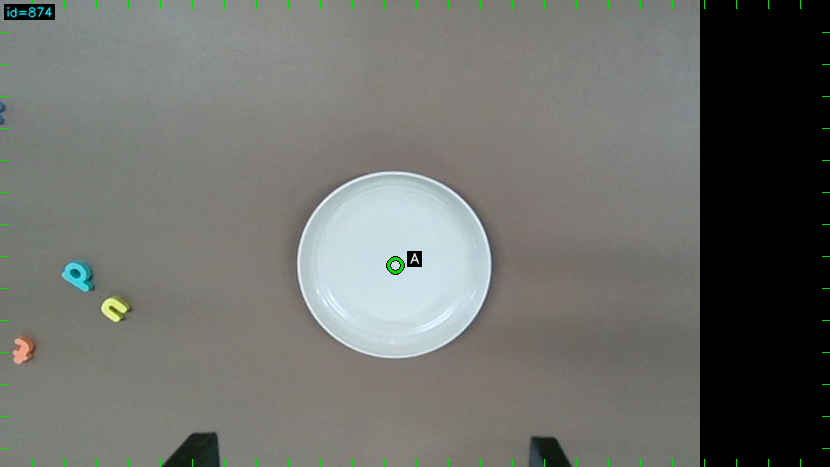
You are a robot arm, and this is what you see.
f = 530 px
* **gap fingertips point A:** 403 millimeters
